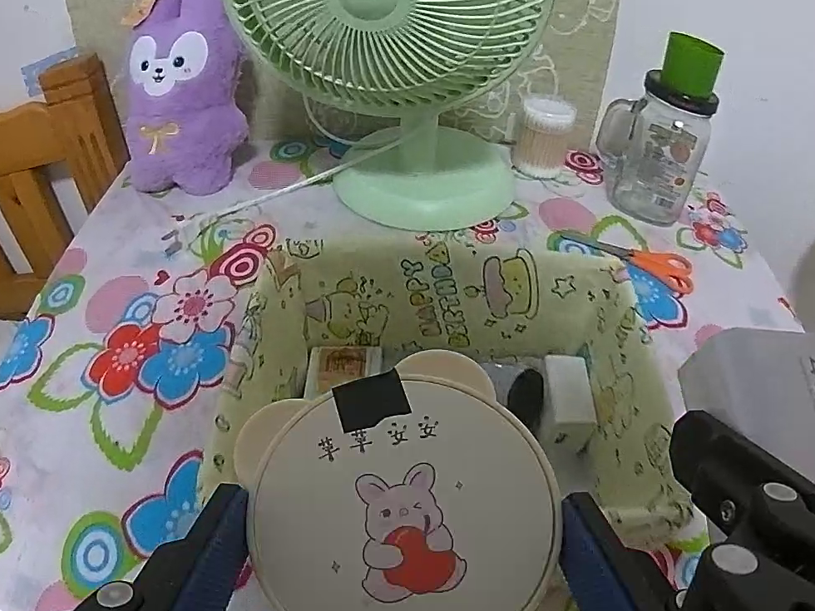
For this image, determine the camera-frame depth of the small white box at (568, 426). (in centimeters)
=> Roughly 26.6 centimeters.
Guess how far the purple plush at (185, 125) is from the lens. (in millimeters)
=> It's 414 millimeters away.
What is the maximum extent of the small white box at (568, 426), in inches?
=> It's 2.1 inches long.
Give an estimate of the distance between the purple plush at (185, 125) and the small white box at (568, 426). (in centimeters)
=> 41.7 centimeters
